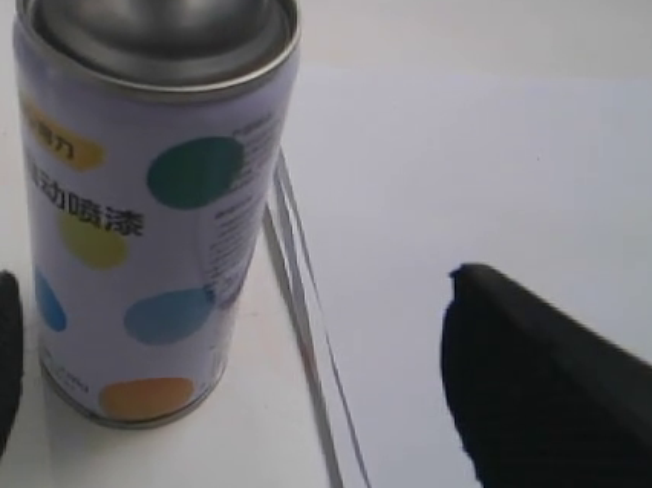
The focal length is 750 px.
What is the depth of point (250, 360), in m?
0.242
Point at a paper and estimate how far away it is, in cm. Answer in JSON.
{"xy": [579, 185], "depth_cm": 31.8}
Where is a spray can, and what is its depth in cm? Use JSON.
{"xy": [158, 32], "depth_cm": 13.7}
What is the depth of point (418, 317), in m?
0.260
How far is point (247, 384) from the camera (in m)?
0.236
